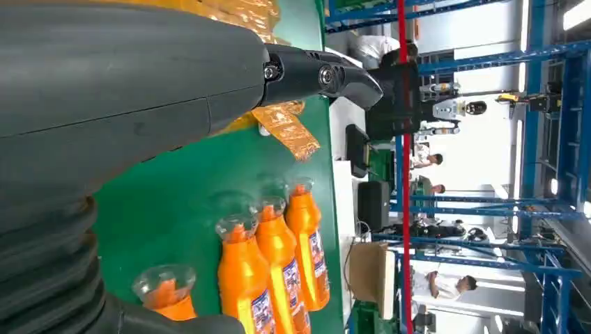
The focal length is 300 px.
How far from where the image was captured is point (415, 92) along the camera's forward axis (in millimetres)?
1890

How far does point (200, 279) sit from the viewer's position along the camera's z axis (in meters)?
0.420

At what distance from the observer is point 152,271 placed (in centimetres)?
33.6

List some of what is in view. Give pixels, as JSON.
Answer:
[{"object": "bottle", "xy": [272, 271]}]

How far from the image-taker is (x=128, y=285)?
321mm

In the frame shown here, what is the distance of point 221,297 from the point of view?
0.445m

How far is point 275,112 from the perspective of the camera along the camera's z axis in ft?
1.819

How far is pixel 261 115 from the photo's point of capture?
0.506 metres
